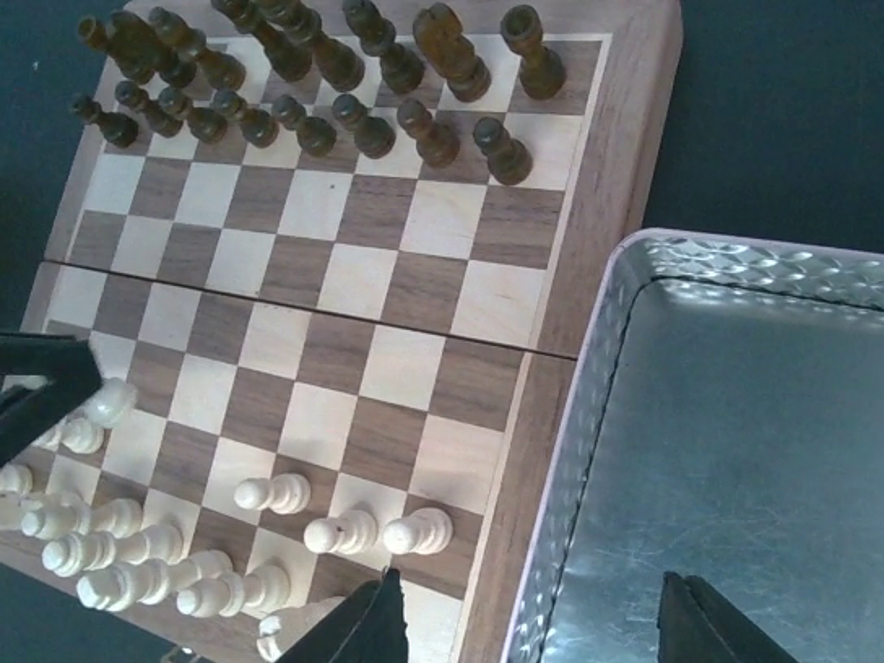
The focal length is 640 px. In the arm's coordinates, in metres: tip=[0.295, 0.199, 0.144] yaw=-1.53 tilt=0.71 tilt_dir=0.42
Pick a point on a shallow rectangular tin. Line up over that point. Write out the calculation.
Shallow rectangular tin: pixel (803, 423)
Going straight down, the gripper lands at: (647, 559)
Error right in the image ≈ 0.053 m
Error up in the image ≈ 0.044 m
Image right, in the arm's axes = (cos(yaw), sin(yaw)) = (cos(-1.53), sin(-1.53)) = (0.041, -0.999)
Image up, in the arm's axes = (-sin(yaw), cos(yaw)) = (0.999, 0.041)
Move = error right × image right + error up × image up = 0.053 × (0.041, -0.999) + 0.044 × (0.999, 0.041) = (0.046, -0.051) m
Goal = tip + move = (0.295, 0.199) + (0.046, -0.051) = (0.341, 0.148) m
Length of the move = √(0.046² + (-0.051)²) = 0.069 m
Lined up to begin with (within 0.02 m)? 0.069 ≥ 0.02, so no
